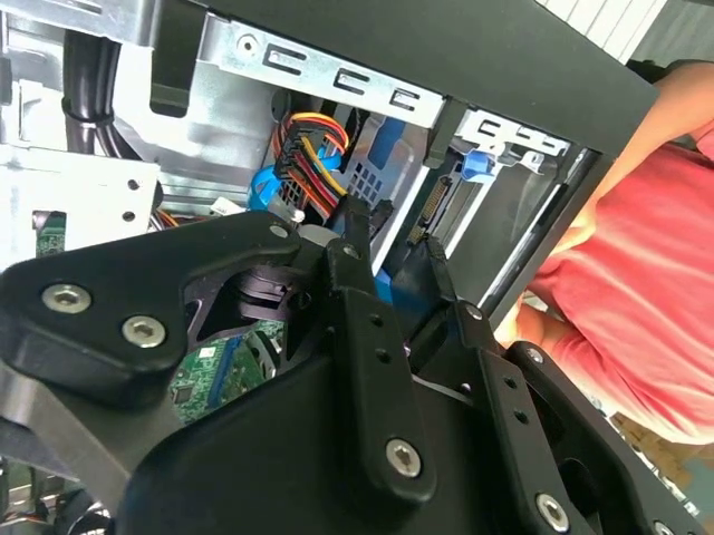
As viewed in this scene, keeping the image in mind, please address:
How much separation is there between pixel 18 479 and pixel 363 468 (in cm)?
41.1

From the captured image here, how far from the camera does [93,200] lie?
117mm

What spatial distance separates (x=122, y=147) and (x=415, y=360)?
4.60 inches

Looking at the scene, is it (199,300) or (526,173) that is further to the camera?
(526,173)

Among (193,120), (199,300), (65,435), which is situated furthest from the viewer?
(193,120)

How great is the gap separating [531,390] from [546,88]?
0.395 ft

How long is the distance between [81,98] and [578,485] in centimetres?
15.7

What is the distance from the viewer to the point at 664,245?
0.66 metres

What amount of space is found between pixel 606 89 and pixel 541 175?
0.06 m

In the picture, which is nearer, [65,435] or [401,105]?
[65,435]

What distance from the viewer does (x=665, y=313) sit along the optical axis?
67.0 cm

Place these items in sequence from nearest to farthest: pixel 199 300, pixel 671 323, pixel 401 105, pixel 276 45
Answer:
pixel 199 300 → pixel 276 45 → pixel 401 105 → pixel 671 323

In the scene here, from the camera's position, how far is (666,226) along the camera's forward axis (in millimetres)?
652

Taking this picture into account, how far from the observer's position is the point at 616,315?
0.72m

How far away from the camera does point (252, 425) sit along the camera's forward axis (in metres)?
0.07

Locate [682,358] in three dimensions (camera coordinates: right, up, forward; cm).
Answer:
(50.1, -14.2, 67.0)

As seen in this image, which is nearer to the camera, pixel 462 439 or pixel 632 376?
pixel 462 439

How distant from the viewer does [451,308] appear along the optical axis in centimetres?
12.4

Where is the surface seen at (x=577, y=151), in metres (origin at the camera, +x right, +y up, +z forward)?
(0.109, 0.056, 0.216)

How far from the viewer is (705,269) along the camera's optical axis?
627 millimetres

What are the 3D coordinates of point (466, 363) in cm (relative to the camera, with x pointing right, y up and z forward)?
(2.5, -2.2, 10.1)

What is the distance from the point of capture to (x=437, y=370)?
110 millimetres

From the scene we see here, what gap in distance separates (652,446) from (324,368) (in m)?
2.89
